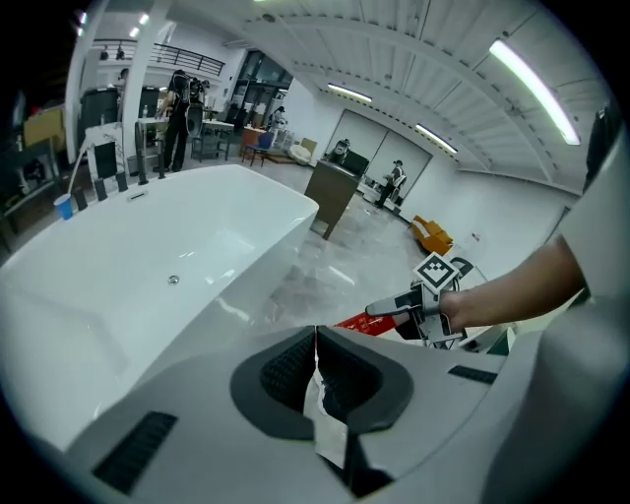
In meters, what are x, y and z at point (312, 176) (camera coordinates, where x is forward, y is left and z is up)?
(1.394, 0.010, 0.789)

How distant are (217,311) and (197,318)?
2.96 inches

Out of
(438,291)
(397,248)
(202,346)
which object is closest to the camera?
(438,291)

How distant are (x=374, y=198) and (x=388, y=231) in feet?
6.770

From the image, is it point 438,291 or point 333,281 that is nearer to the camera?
point 438,291

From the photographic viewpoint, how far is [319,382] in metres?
0.661

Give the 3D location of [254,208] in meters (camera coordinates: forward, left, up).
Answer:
(0.966, 0.409, 0.325)

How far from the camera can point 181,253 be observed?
2.322 feet

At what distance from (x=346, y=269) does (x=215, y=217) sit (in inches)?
48.18

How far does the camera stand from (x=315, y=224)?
1.914 meters

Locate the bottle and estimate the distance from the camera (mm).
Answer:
[355,320], 290 mm

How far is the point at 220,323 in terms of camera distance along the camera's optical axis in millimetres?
365

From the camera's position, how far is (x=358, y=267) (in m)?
1.589

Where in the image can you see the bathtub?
[147, 265]

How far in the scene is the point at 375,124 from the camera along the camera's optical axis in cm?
361.6

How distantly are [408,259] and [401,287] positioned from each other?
3.401ft

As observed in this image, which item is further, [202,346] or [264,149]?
[264,149]

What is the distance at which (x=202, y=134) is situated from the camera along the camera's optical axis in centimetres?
181.8

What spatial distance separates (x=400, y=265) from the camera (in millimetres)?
2085
